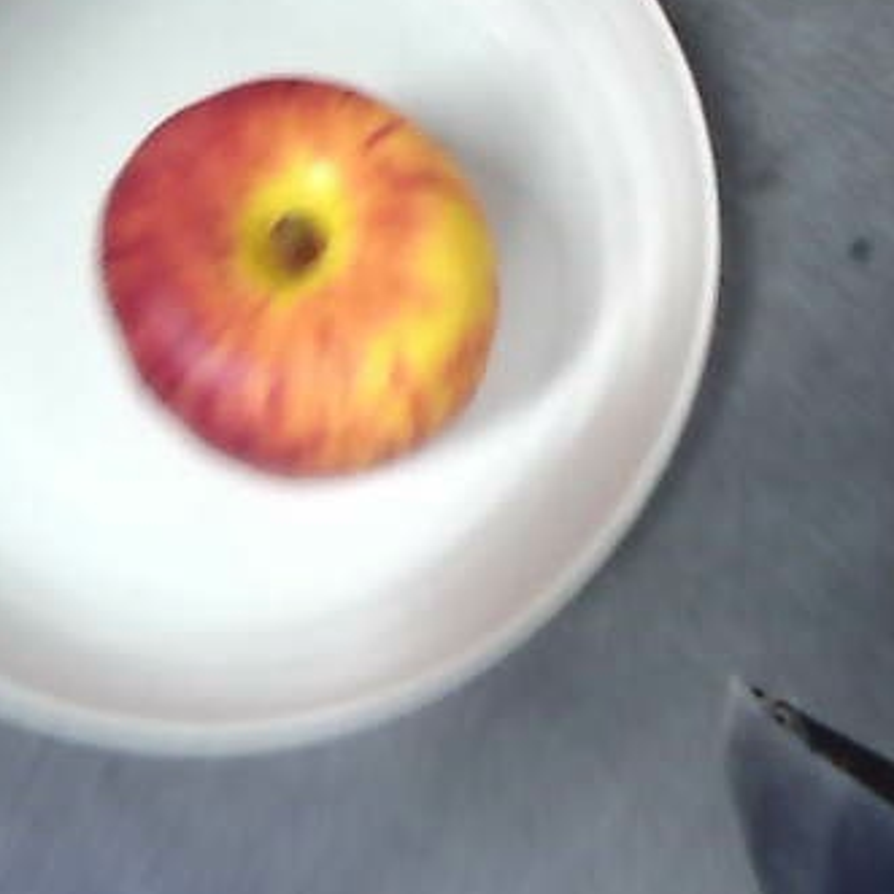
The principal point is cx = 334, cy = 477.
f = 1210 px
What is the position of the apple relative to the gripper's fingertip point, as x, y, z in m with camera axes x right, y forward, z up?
-0.006, 0.065, 0.063

